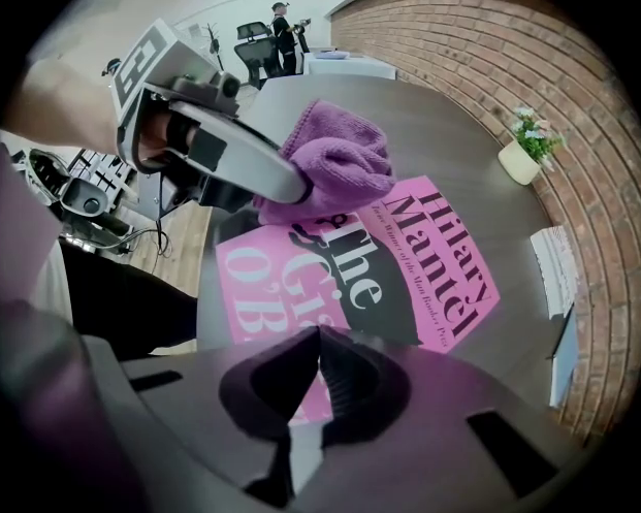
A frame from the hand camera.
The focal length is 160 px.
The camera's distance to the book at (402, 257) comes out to 12cm.
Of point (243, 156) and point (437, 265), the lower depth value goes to point (243, 156).
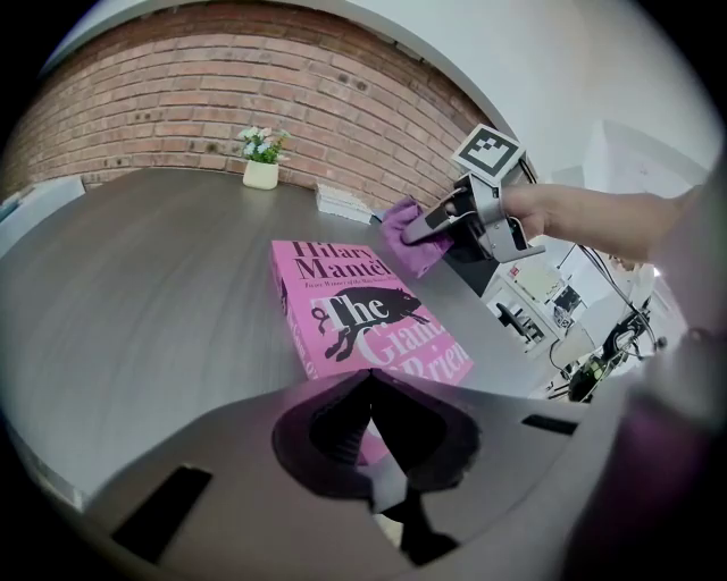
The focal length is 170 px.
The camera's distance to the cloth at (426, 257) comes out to 23cm.
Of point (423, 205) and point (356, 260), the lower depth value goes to point (356, 260).
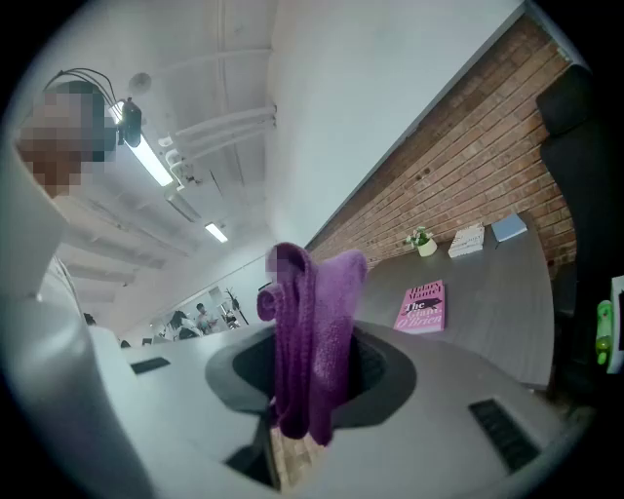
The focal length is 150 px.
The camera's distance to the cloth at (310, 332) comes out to 8cm.
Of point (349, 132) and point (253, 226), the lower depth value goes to point (349, 132).
